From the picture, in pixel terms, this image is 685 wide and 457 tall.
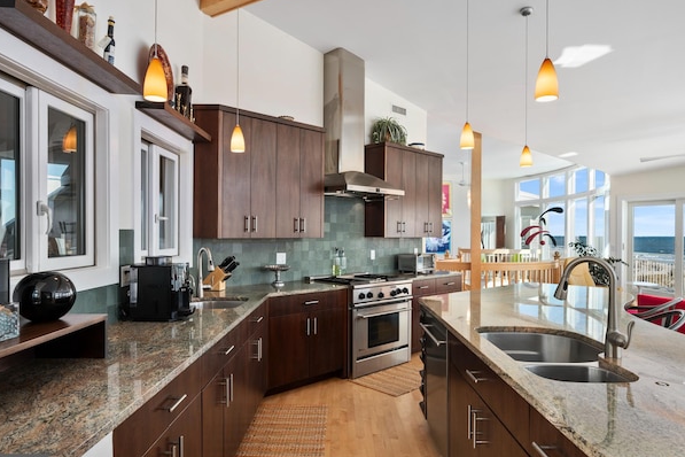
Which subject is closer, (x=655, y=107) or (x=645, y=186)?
(x=655, y=107)

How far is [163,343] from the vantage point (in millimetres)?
1827

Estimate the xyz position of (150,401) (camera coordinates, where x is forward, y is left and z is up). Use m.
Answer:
(1.34, 0.61, -0.55)

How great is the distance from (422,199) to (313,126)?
74.0 inches

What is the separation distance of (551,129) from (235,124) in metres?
4.34

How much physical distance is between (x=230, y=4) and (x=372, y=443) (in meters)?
3.45

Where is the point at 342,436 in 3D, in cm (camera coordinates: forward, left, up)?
(290, 0, -143)

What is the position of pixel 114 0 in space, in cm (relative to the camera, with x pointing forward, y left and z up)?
(225, 121, 120)

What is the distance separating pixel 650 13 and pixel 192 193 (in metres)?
3.63

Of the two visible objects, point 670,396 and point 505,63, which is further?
point 505,63

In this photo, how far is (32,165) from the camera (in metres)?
1.77

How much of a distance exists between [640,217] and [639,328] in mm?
7397

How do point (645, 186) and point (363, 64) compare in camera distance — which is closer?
point (363, 64)

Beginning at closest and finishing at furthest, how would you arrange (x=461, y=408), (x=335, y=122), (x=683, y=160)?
(x=461, y=408)
(x=335, y=122)
(x=683, y=160)

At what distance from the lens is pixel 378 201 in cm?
493

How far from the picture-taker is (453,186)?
1259cm

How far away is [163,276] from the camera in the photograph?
2325 millimetres

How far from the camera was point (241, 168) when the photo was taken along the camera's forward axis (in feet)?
11.6

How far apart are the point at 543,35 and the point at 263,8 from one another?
2.41 meters

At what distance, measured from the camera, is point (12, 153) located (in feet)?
5.60

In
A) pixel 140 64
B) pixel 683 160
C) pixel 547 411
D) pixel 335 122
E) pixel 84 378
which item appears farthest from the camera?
pixel 683 160

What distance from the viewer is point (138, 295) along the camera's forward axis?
2318mm

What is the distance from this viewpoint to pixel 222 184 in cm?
341
